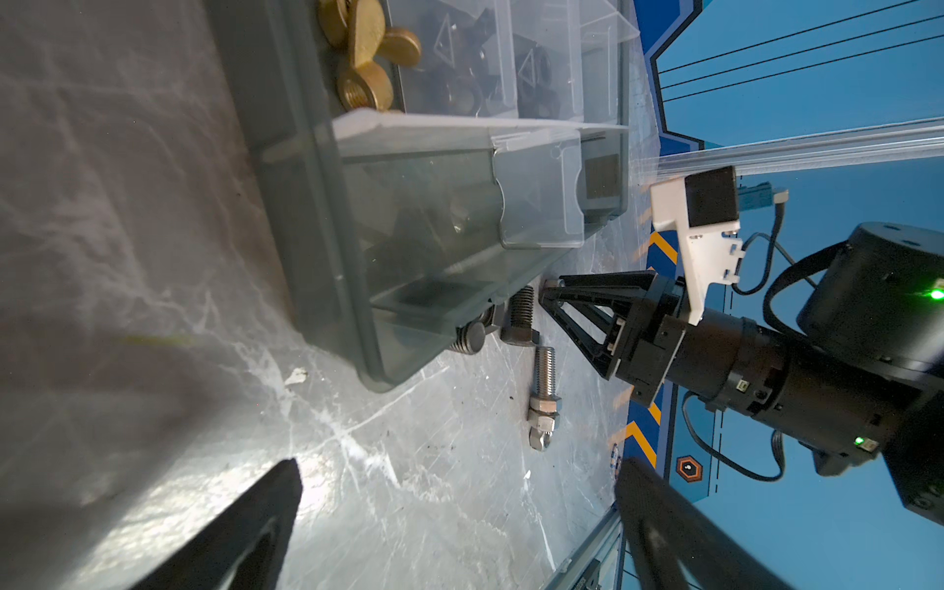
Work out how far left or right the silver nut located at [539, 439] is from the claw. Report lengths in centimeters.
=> 7 cm right
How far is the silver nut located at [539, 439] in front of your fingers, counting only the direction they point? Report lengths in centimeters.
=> 14 cm
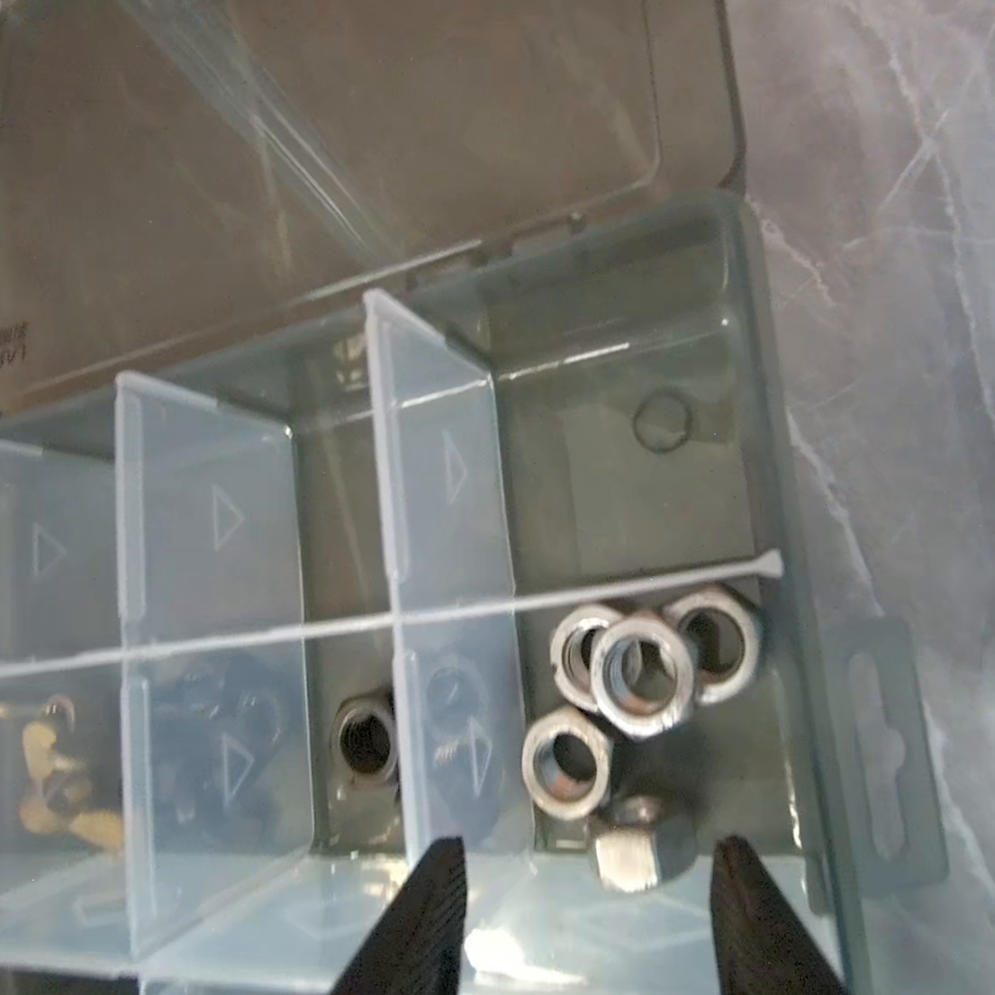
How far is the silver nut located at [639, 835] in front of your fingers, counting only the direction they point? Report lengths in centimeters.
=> 3 cm
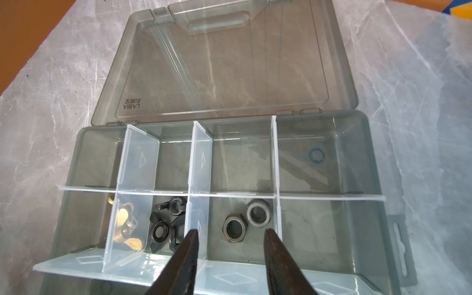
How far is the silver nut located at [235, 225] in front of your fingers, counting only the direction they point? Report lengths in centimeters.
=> 6 cm
